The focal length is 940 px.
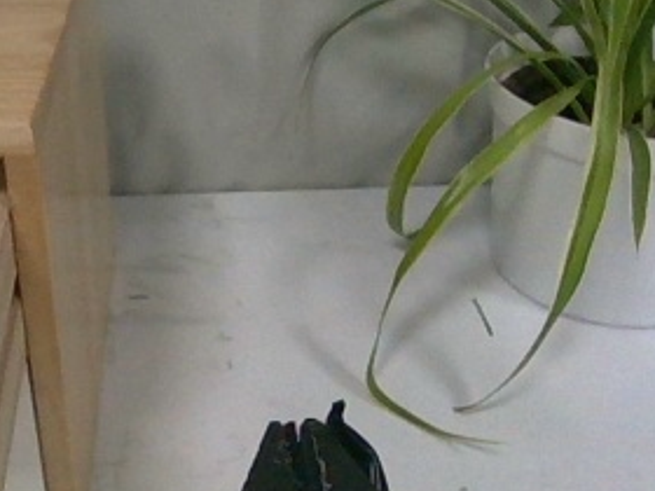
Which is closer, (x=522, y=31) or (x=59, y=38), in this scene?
(x=59, y=38)

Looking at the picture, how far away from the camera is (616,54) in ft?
1.624

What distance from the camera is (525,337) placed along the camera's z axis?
1.884 feet

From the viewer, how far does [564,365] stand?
553 mm

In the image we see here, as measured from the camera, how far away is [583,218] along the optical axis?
0.482m

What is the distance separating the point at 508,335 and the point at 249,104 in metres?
0.237

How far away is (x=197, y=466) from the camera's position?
0.461 meters

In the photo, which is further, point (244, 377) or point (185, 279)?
point (185, 279)

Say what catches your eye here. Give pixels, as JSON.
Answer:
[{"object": "white pot", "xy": [618, 211]}]

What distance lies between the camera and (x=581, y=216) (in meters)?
0.483

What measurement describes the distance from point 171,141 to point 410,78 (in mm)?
174

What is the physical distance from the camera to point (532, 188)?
0.561m

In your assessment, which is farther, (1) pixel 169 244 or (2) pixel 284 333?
(1) pixel 169 244

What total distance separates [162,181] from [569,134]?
301 mm

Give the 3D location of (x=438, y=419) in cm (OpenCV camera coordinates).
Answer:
(5.7, 9.2, 50.5)

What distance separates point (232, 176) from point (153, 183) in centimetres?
5.9

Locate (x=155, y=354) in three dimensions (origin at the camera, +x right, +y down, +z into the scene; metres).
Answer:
(-0.100, 0.063, 0.535)

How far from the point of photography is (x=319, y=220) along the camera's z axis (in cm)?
67.6
